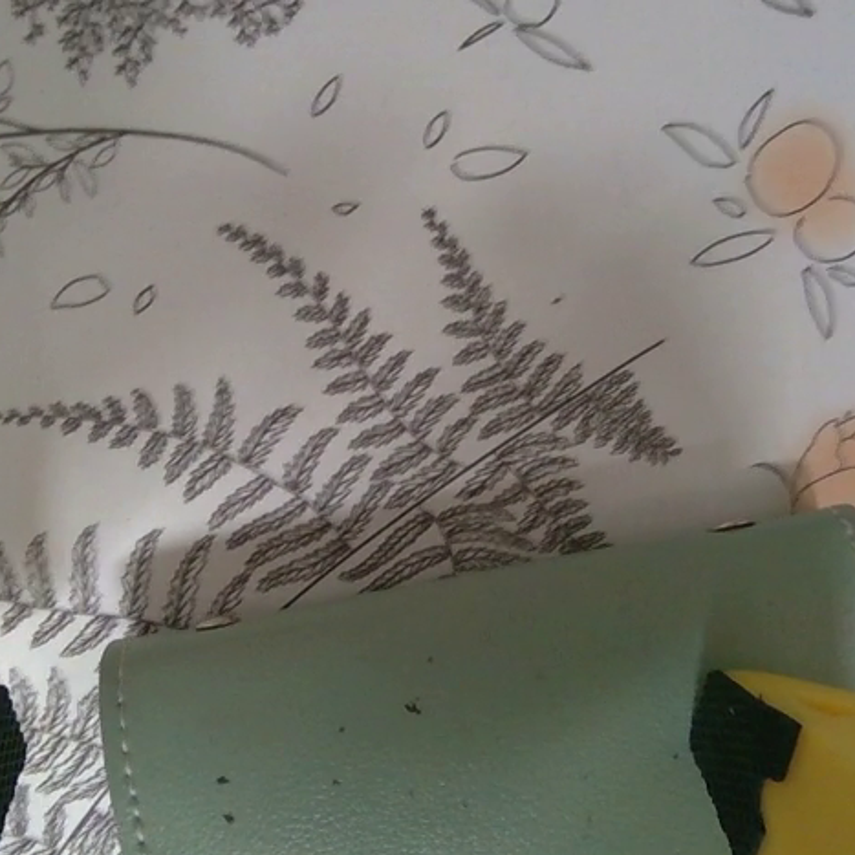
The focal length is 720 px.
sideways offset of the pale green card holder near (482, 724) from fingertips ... 1.7 centimeters to the right
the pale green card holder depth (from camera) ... 9.4 centimeters
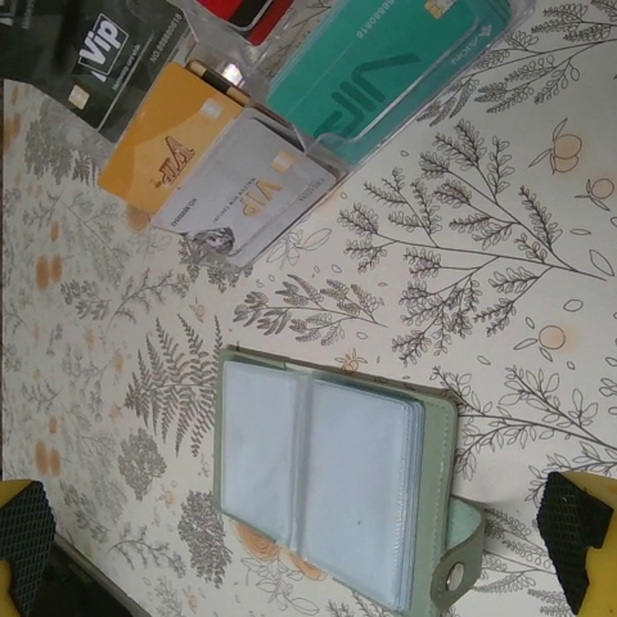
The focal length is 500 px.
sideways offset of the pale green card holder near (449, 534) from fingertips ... 6.8 centimeters to the right
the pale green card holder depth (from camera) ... 21.3 centimeters
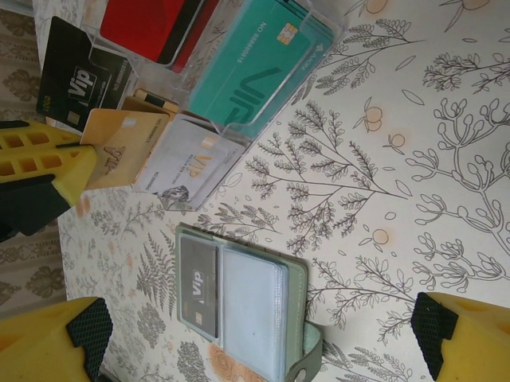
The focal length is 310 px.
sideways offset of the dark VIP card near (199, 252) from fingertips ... 5.3 centimeters to the left
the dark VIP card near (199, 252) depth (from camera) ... 28.8 centimeters
